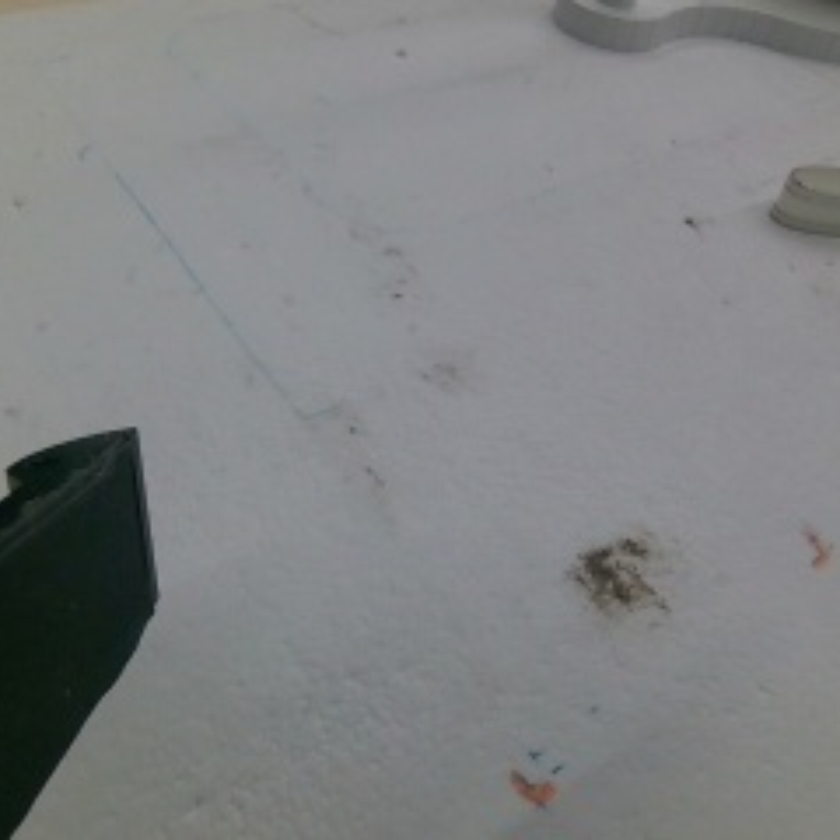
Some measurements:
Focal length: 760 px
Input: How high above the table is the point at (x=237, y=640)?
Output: 0.000 metres
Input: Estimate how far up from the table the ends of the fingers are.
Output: 0.067 metres
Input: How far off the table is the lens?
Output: 0.156 metres
